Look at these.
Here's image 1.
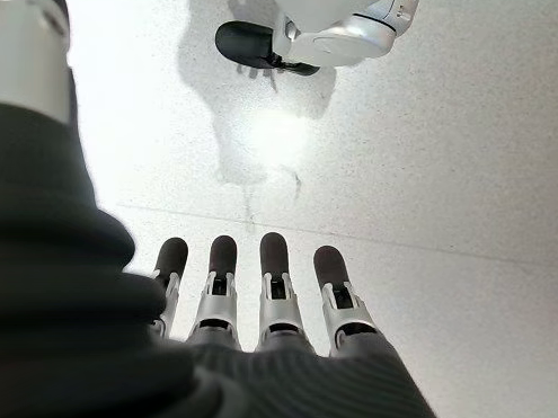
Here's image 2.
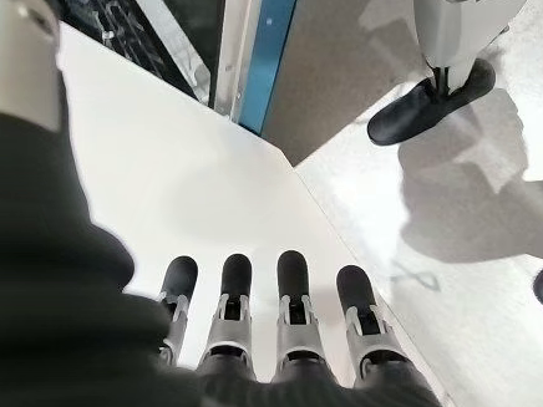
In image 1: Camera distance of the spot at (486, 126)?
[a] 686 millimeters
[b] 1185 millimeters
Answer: [a]
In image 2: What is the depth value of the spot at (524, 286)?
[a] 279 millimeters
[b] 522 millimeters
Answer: [b]
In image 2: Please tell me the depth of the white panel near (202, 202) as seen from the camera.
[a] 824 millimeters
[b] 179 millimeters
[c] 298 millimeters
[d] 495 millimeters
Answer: [c]
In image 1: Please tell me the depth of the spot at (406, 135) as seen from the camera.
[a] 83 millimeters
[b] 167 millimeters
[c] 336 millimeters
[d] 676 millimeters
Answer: [d]
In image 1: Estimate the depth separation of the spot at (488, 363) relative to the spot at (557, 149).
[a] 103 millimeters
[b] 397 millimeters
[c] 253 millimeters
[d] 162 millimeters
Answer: [d]
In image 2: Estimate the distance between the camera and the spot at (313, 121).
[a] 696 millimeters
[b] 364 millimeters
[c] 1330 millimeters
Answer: [a]
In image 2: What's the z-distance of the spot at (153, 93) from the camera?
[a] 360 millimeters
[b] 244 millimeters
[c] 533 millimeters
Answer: [a]
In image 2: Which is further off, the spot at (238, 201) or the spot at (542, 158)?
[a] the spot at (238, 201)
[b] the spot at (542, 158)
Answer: [b]
